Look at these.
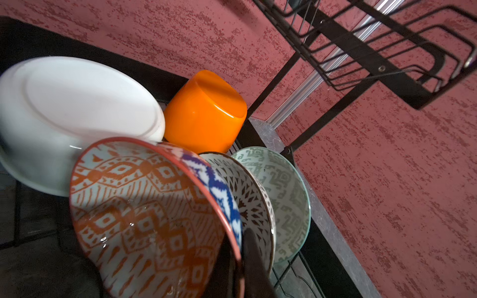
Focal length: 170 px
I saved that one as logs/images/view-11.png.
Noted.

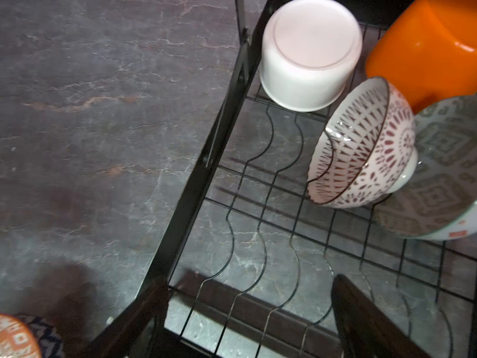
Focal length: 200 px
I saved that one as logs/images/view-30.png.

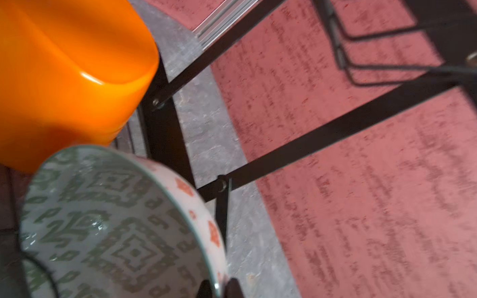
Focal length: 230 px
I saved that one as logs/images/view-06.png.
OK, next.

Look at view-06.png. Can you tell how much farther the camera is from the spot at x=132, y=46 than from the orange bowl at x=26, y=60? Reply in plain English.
The spot at x=132, y=46 is farther from the camera than the orange bowl at x=26, y=60 by 4.4 cm.

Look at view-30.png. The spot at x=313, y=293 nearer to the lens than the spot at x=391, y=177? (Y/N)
N

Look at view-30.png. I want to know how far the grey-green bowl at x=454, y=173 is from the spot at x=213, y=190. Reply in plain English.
A straight line from the grey-green bowl at x=454, y=173 to the spot at x=213, y=190 would be 24.5 cm long.

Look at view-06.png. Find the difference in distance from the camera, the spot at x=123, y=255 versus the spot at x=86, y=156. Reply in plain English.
Relative to the spot at x=86, y=156, the spot at x=123, y=255 is further back by 4.1 cm.

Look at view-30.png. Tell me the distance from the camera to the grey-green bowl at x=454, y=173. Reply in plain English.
Measured from the camera, the grey-green bowl at x=454, y=173 is 17.9 cm away.

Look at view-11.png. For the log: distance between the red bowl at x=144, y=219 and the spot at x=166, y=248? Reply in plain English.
A string stretched from the red bowl at x=144, y=219 to the spot at x=166, y=248 would measure 2.8 cm.

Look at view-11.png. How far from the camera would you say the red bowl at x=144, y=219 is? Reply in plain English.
The z-distance from the camera to the red bowl at x=144, y=219 is 13.3 cm.

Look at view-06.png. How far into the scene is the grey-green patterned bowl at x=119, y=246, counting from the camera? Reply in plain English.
The range from the camera to the grey-green patterned bowl at x=119, y=246 is 13.8 cm.

